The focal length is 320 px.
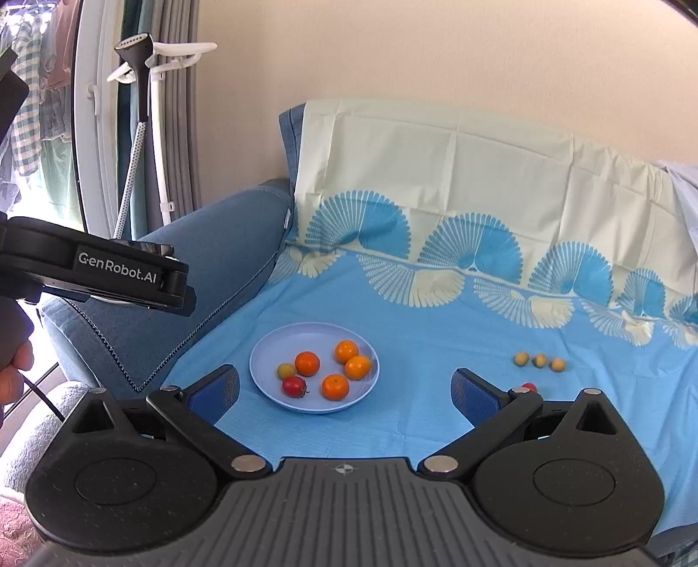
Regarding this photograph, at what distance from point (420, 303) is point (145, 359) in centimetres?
52.1

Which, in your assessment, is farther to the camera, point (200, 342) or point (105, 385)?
point (200, 342)

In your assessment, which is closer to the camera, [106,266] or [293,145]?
[106,266]

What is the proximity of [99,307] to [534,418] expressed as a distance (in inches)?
17.63

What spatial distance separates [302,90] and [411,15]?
0.404m

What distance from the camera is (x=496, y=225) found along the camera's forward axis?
2.384 feet

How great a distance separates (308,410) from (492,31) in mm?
1007

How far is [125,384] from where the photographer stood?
33.1 centimetres

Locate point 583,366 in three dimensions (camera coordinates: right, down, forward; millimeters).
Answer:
(457, 142, 495)

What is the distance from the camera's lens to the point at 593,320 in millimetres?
617

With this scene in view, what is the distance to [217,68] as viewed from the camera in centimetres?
86.3

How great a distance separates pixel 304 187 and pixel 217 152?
480mm

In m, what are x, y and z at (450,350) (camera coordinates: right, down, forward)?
(0.185, 0.102, 0.551)

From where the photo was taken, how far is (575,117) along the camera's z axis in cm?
65.4

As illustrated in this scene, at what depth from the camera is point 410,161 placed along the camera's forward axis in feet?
2.379

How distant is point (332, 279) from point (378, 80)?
1.923 feet

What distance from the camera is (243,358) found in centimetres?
49.2

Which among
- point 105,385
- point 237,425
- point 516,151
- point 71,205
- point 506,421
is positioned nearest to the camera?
point 506,421

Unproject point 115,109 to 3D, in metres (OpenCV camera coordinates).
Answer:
(-0.747, -0.594, 0.738)

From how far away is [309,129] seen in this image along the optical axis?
2.513 feet

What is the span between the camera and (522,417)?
0.072 meters

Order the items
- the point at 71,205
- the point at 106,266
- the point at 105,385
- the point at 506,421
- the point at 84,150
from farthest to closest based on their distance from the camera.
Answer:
1. the point at 71,205
2. the point at 84,150
3. the point at 105,385
4. the point at 106,266
5. the point at 506,421

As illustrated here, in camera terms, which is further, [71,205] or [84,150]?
[71,205]
